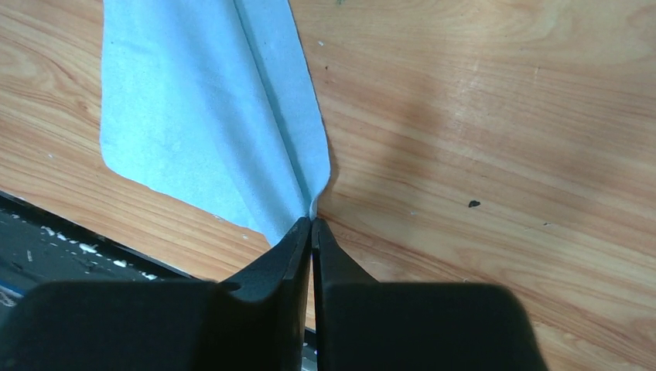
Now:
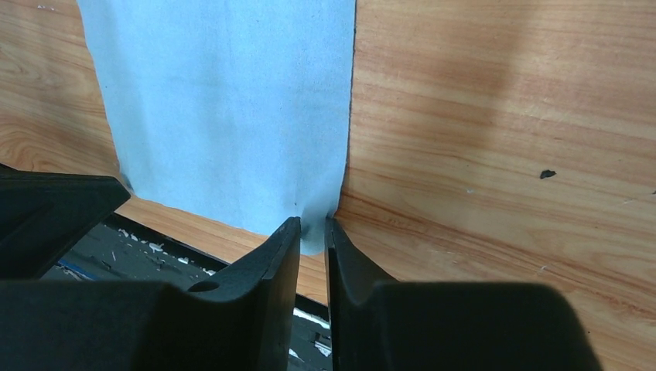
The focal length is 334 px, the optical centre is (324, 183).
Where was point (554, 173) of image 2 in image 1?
[479, 203]
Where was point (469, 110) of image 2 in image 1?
[419, 145]
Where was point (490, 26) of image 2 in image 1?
[442, 81]
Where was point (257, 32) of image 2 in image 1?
[237, 49]
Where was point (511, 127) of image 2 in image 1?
[450, 164]
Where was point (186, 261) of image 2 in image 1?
[123, 264]
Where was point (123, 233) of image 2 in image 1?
[47, 231]
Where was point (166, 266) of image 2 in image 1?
[97, 269]
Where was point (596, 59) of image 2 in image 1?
[514, 119]
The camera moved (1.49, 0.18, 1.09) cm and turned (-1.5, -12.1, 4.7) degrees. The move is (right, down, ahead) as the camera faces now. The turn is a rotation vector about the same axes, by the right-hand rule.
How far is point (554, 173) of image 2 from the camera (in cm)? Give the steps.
Match in image 1: (479, 203)
Lens distortion: small
Corrected for the turn = (479, 203) rotated by (1.5, 12.1, -4.7) degrees = (576, 179)
Parallax in x = 576 - 554 = 22 px
Pixels from centre = 576 - 324 = 252 px
Depth = (focal length · move right - pixels from centre · move ahead) / parallax = (334 · 1.49 - 252 · 1.09) / 22 = (497.66 - 274.68) / 22 = 222.98 / 22 = 10.1 cm
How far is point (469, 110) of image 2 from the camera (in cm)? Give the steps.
Match in image 1: (419, 145)
Lens distortion: small
Corrected for the turn = (419, 145) rotated by (1.5, 12.1, -4.7) degrees = (498, 121)
Parallax in x = 498 - 469 = 29 px
Pixels from centre = 498 - 324 = 174 px
Depth = (focal length · move right - pixels from centre · move ahead) / parallax = (334 · 1.49 - 174 · 1.09) / 29 = (497.66 - 189.66) / 29 = 308 / 29 = 10.6 cm
